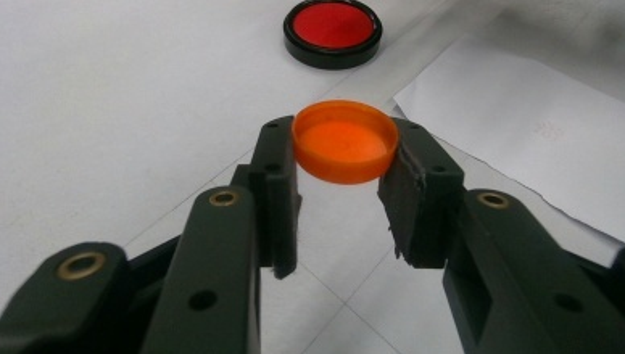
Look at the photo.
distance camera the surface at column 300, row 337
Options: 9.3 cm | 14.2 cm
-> 14.2 cm
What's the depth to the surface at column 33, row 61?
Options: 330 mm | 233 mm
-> 233 mm
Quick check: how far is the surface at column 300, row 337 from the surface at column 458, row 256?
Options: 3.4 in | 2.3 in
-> 3.4 in
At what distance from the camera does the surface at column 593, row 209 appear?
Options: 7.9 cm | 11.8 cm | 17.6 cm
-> 17.6 cm
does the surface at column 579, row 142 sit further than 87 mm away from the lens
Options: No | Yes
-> Yes
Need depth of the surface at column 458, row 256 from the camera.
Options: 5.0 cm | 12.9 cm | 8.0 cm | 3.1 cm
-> 8.0 cm
